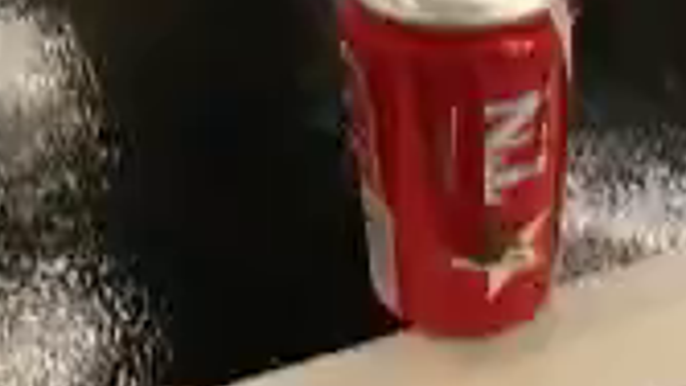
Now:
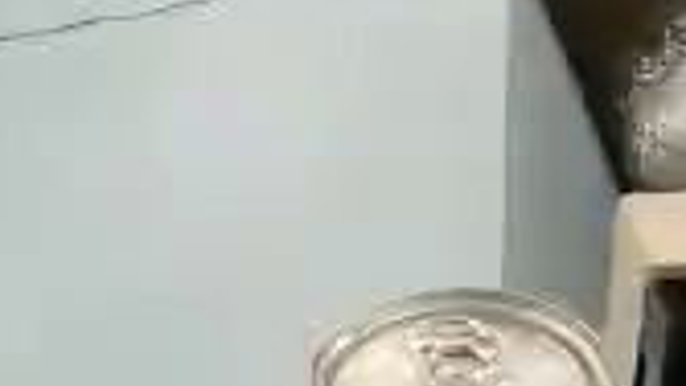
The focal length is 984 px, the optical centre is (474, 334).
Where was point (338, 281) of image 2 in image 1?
out of view
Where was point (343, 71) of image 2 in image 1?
out of view
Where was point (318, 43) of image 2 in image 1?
out of view
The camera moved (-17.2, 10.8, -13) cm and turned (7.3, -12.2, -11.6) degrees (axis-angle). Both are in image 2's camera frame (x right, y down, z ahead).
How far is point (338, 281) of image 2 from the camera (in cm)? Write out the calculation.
In image 1: out of view, so can't triangulate
Depth by eye ≈ 165.4 cm
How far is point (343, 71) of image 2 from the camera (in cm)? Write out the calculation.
In image 1: out of view, so can't triangulate
Depth by eye ≈ 228.3 cm
